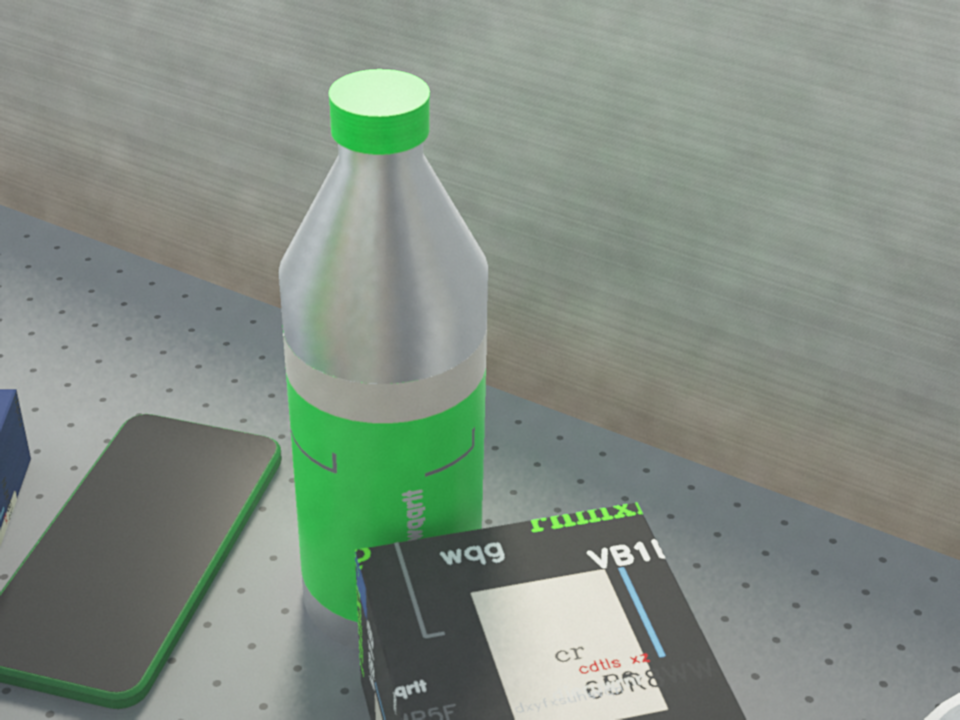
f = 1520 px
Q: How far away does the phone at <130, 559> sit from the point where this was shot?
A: 580mm
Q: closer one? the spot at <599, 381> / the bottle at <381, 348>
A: The bottle at <381, 348>
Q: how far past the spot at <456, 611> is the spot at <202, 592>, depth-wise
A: 90mm
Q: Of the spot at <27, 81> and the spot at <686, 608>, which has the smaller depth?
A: The spot at <686, 608>
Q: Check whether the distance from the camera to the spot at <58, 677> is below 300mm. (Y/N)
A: N
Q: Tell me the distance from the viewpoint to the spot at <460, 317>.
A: 477mm
